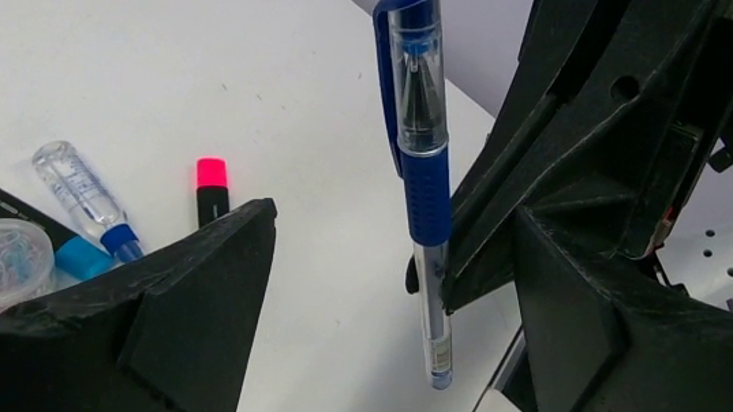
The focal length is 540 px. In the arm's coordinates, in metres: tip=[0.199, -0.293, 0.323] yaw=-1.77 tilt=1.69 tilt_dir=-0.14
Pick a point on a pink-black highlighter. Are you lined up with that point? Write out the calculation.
Pink-black highlighter: pixel (210, 188)
Going straight down, the gripper lands: below the picture
Error right in the picture ≈ -0.060 m
Error up in the picture ≈ 0.226 m
Picture right, in the arm's axes = (cos(yaw), sin(yaw)) = (cos(-1.77), sin(-1.77)) = (-0.198, -0.980)
Picture up, in the arm's axes = (-sin(yaw), cos(yaw)) = (0.980, -0.198)
Move = error right · picture right + error up · picture up = -0.060 · (-0.198, -0.980) + 0.226 · (0.980, -0.198) = (0.233, 0.014) m
Target = tip + move = (0.199, -0.293) + (0.233, 0.014) = (0.432, -0.279) m
Length of the move = √(0.233² + 0.014²) = 0.233 m
Lined up (within 0.02 m)? 0.233 ≥ 0.02, so no
